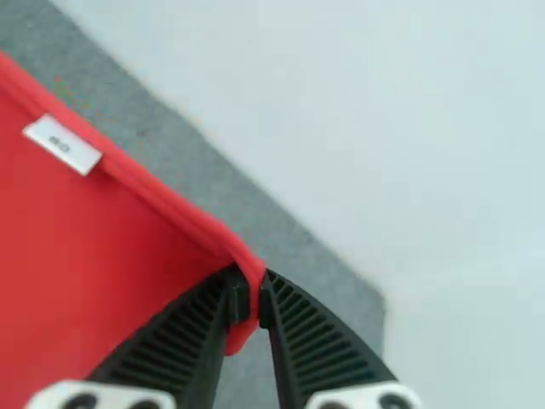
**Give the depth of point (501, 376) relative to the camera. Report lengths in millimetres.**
About 410 millimetres

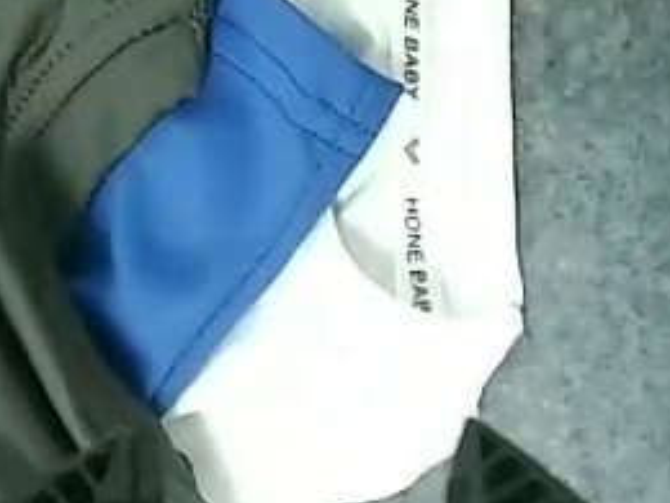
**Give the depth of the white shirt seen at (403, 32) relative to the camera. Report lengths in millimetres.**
About 245 millimetres

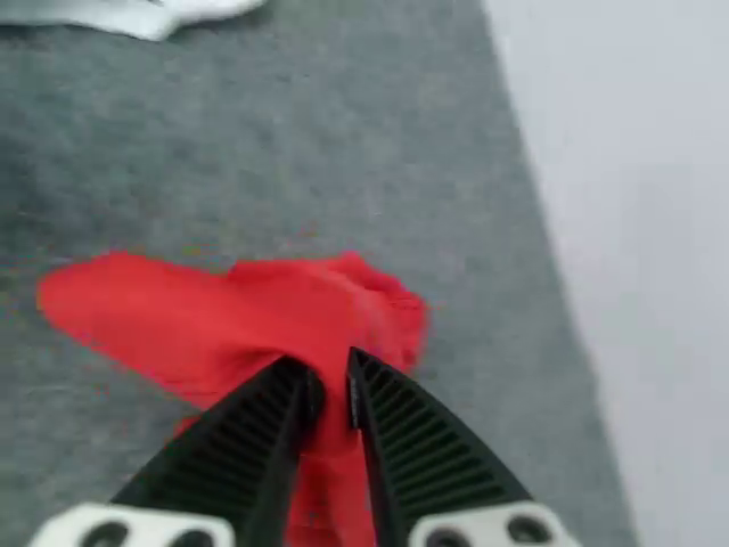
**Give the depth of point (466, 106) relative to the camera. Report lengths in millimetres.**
About 404 millimetres

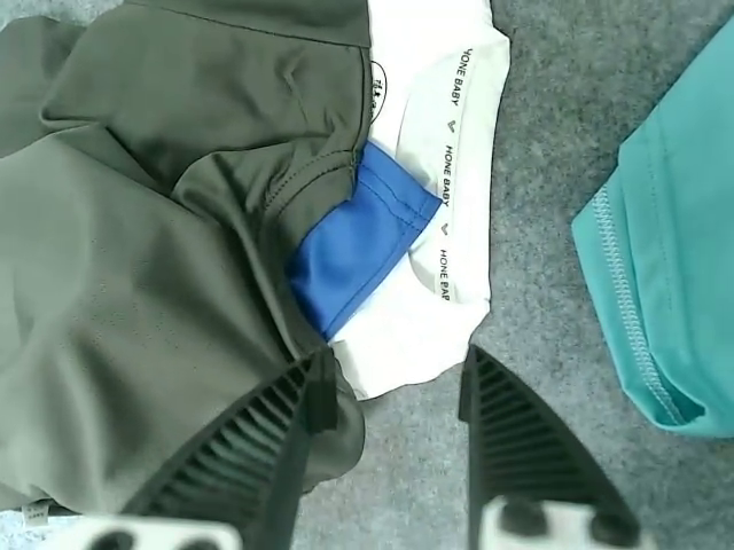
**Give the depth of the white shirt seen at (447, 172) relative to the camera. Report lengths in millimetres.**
About 243 millimetres

